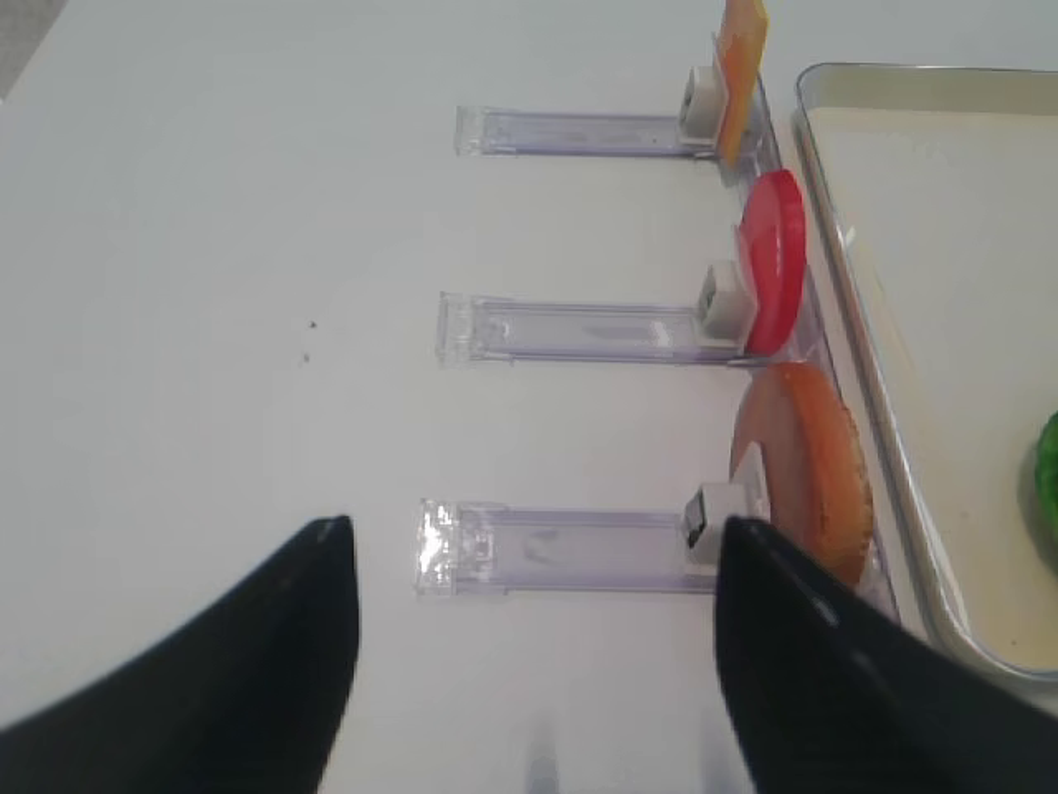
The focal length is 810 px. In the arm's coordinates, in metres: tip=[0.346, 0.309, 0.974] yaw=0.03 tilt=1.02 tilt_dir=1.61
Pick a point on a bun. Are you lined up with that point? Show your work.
Bun: at (805, 468)
Where the gripper would land if lowered straight down: (536, 790)
Gap right in the picture ~ 0.085 m
Gap up in the picture ~ 0.075 m
Picture right, in the arm's axes = (cos(yaw), sin(yaw)) = (cos(0.03), sin(0.03)) = (1.000, 0.030)
Picture up, in the arm's axes = (-sin(yaw), cos(yaw)) = (-0.030, 1.000)
Move = gap right * picture right + gap up * picture up = 0.085 * (1.000, 0.030) + 0.075 * (-0.030, 1.000) = (0.083, 0.078) m
New position = tip + move = (0.346, 0.309) + (0.083, 0.078) = (0.429, 0.387) m
Length of the move = sqrt(0.083**2 + 0.078**2) = 0.114 m
Lined up (within 0.02 m)? 0.114 >= 0.02, so no
